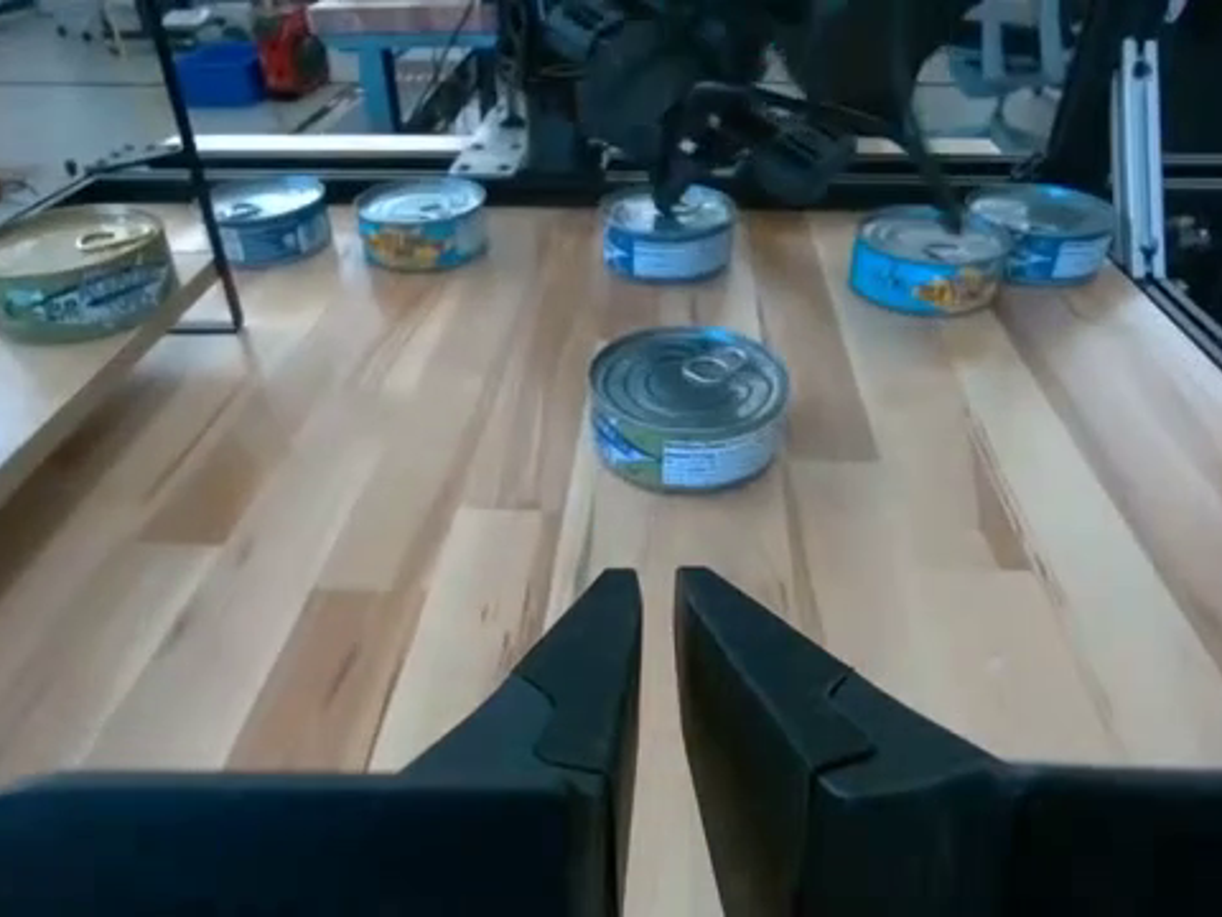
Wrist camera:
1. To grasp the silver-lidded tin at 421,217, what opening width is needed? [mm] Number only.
78
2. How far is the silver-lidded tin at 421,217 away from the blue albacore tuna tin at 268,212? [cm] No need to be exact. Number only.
11
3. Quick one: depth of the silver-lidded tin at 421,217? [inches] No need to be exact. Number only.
20
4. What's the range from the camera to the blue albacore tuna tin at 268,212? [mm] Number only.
534
